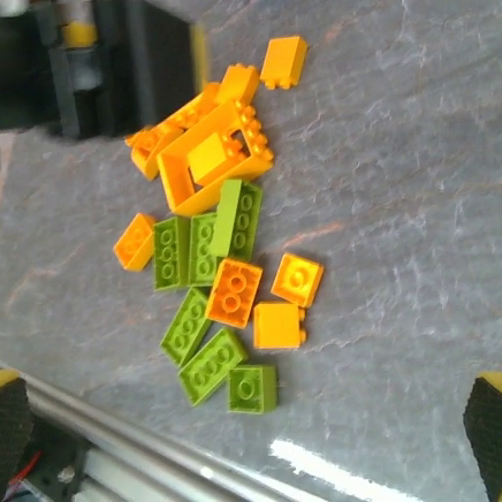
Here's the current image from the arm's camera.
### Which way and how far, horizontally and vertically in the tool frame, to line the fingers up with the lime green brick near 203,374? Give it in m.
left: 0.035 meters / down: 0.203 meters

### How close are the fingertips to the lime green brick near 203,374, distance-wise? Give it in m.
0.294 meters

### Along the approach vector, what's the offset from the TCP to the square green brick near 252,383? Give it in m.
0.177 meters

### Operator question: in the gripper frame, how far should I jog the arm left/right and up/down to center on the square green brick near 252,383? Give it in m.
right: 0.005 meters / down: 0.180 meters

